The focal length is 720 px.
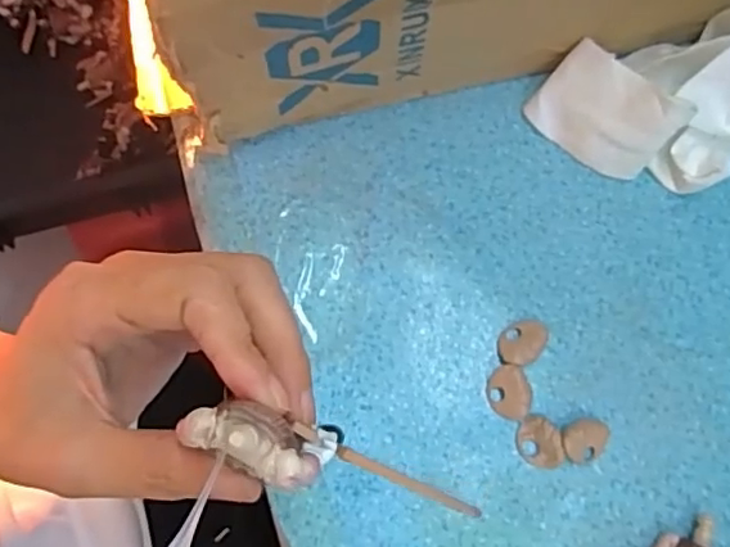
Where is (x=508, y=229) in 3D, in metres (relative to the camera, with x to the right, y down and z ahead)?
(0.072, -0.022, 0.360)

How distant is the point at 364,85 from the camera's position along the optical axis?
34.5 centimetres

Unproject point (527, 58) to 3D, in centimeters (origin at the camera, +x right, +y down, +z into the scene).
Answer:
(8.1, -10.8, 36.1)

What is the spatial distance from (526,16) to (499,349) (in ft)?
0.497

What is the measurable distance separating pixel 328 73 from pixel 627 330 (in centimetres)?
18.6

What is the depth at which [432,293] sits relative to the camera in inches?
13.64

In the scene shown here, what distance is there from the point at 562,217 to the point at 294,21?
0.554ft

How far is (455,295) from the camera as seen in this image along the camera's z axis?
1.137 feet

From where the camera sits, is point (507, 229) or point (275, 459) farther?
point (507, 229)

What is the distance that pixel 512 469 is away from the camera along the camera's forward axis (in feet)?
1.078

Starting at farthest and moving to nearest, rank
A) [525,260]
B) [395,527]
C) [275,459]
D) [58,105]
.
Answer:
[58,105] > [525,260] > [395,527] > [275,459]

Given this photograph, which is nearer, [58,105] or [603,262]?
[603,262]

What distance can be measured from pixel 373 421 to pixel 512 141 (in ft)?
0.524

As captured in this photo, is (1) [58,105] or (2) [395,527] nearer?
(2) [395,527]

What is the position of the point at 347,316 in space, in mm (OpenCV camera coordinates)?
(-8, 21, 346)

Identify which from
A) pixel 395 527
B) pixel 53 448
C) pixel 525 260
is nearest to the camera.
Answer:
pixel 53 448

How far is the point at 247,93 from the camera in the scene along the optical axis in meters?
0.316

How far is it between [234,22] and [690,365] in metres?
0.255

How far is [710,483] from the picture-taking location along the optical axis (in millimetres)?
327

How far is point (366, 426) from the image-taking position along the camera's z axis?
333 millimetres

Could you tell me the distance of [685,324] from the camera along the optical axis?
1.135 feet

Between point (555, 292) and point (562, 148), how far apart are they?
77 millimetres

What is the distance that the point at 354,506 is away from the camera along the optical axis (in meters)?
0.327
